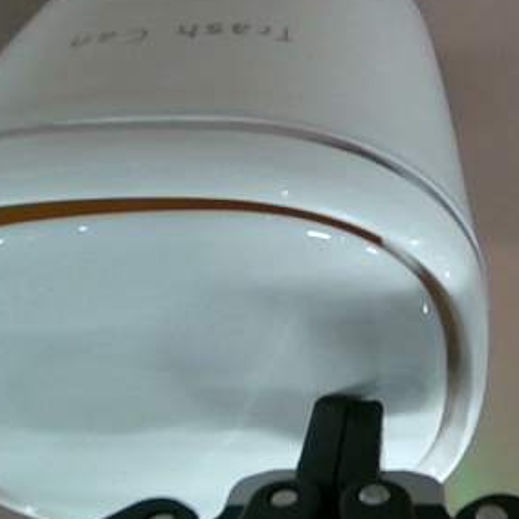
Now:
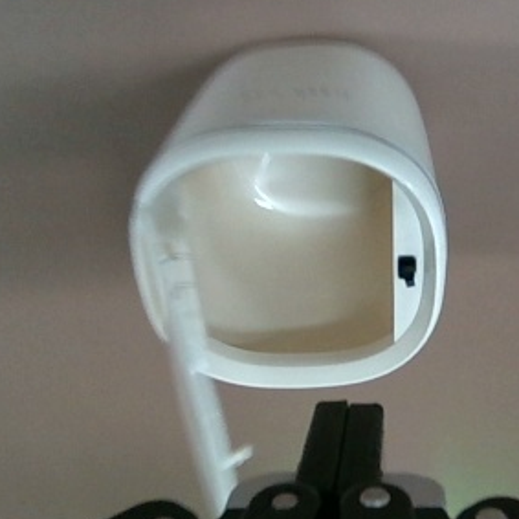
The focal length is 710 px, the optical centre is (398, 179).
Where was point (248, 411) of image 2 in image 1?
hidden
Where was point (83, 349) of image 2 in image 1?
out of view
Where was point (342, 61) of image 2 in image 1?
out of view
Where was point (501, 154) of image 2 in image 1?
out of view
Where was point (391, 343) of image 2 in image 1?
hidden
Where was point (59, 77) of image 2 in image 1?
out of view
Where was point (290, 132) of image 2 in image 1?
[143, 143]
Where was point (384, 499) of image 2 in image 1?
on the gripper
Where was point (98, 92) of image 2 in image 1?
out of view
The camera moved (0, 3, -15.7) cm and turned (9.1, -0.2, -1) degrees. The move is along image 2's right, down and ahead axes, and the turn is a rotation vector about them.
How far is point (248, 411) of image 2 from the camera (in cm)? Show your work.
In image 1: hidden, so can't triangulate
Depth ≈ 53.9 cm
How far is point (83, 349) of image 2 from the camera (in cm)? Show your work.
In image 1: out of view, so can't triangulate
Depth ≈ 50.1 cm
